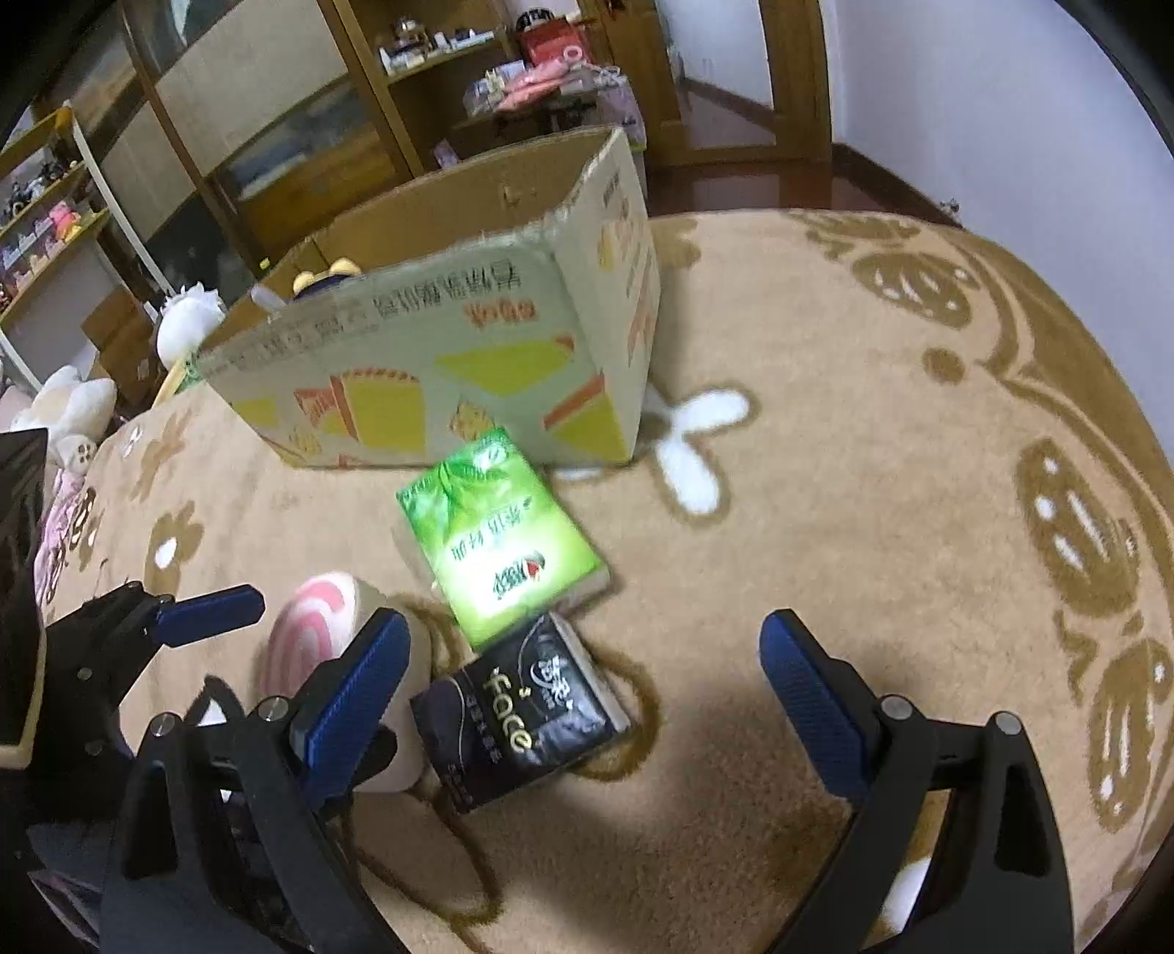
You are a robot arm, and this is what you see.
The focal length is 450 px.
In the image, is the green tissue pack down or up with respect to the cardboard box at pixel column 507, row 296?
Down
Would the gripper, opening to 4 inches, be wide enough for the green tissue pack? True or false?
True
